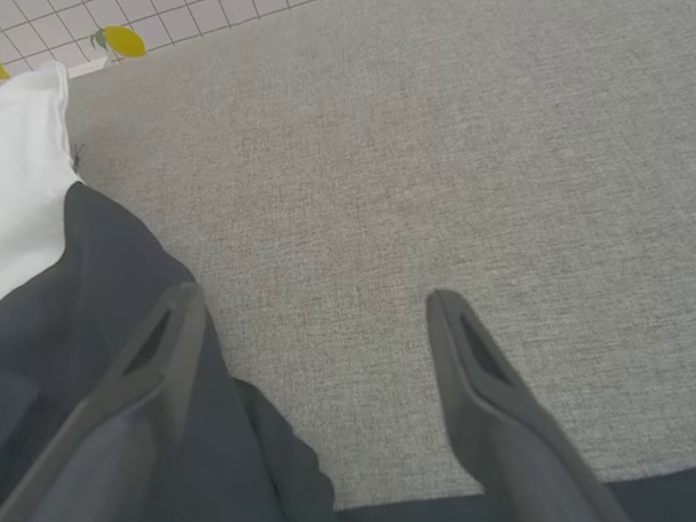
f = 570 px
The photo places the spot at pixel [392, 291] at a depth of 203 mm.
Along the optical axis, the spot at pixel [118, 104] is offset behind the spot at pixel [413, 84] by 63 mm.
Between the spot at pixel [574, 339] and the spot at pixel [408, 237], the object deeper in the scene is the spot at pixel [408, 237].
Relative to the camera, the spot at pixel [302, 230] is deeper than the spot at pixel [554, 326] by 45 mm.
The distance from the spot at pixel [574, 339] to the spot at pixel [392, 291] is 59 mm.
